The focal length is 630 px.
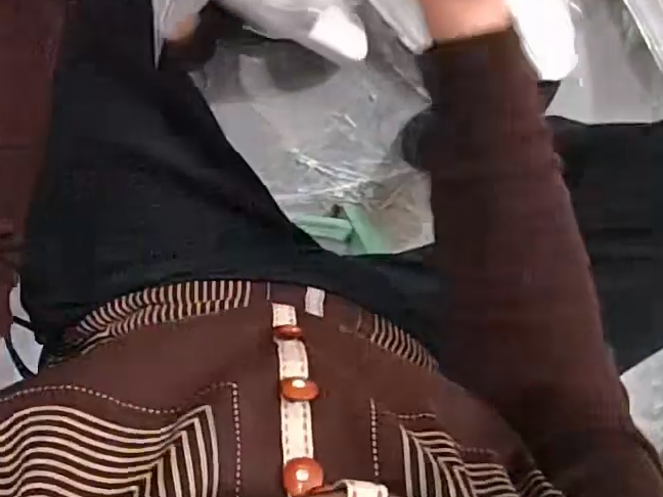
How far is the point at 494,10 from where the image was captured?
0.881ft

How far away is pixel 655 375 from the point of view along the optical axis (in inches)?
42.37

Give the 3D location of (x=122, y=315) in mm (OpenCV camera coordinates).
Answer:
(-129, 40, 374)

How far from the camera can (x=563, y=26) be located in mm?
731

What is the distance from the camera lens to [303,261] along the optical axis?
423 millimetres

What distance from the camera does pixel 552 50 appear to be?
740mm

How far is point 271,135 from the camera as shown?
799 mm

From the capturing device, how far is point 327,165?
0.830m

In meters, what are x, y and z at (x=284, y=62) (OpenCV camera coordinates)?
(-0.052, -0.232, 0.759)

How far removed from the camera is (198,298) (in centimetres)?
37.7

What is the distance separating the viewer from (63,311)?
382 mm
